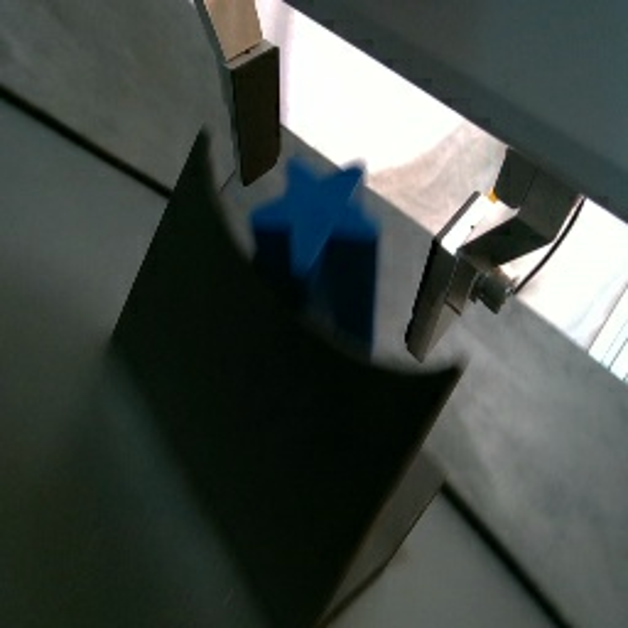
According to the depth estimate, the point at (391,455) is 9.7 cm from the camera.
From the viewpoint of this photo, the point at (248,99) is 13.3 cm away.
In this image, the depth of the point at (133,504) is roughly 10.7 cm.
